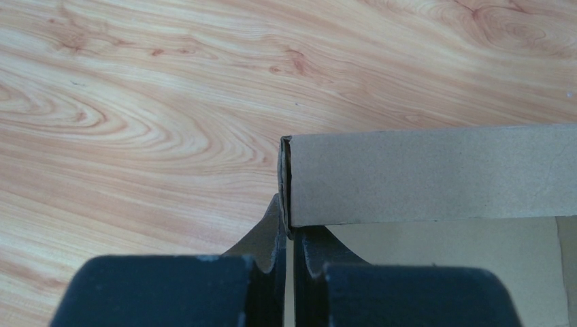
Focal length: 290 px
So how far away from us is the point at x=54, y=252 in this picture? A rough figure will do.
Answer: 21cm
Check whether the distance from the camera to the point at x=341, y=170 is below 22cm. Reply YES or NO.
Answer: YES
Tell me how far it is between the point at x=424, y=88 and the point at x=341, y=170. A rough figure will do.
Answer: 18cm
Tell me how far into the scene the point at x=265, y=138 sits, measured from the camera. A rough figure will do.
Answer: 23cm
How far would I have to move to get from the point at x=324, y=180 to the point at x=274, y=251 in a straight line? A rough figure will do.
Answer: 3cm
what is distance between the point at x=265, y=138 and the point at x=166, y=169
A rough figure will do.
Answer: 8cm
